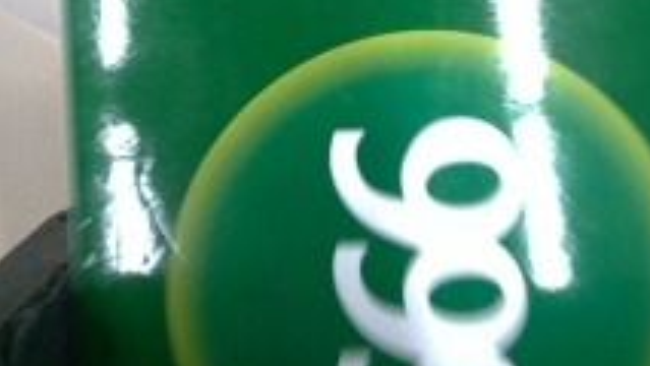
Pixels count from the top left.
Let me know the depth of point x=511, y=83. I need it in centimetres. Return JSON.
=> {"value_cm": 6.5}
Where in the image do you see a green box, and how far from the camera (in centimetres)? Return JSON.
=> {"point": [419, 126], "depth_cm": 6.6}
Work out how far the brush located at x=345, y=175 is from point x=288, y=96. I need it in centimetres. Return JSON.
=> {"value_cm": null}
